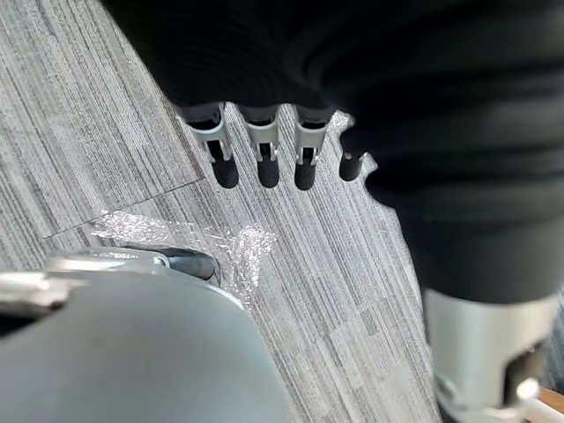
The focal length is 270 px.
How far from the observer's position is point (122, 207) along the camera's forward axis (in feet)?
1.555

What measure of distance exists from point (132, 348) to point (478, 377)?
10.4 cm

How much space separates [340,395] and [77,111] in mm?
757

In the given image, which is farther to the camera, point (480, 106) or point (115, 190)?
point (115, 190)

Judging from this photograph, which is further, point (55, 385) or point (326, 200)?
point (326, 200)

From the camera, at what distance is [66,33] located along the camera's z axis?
1.485ft

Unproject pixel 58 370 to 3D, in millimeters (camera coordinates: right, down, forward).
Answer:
(-65, 42, 74)

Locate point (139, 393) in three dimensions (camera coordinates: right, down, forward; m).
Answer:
(-0.044, 0.051, 0.079)

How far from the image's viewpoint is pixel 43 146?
1.473 ft

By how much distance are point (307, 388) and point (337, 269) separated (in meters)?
0.262

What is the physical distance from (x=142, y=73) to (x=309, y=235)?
1.427ft

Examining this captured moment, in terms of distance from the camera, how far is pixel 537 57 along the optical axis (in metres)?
0.041

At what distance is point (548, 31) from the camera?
0.038 metres

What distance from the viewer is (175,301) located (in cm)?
12.3

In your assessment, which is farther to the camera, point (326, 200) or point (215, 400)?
point (326, 200)

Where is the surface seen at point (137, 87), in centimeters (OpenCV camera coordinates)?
(-27.2, -23.6, 47.8)

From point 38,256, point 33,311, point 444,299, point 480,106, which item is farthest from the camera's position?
point 38,256

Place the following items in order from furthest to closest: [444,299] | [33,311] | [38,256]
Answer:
[38,256] → [33,311] → [444,299]

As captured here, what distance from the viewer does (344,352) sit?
1.930 feet

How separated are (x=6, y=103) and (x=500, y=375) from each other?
0.681 m

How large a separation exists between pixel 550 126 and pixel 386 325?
0.644 m

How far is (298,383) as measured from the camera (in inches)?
22.35

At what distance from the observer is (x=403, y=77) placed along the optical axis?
49mm
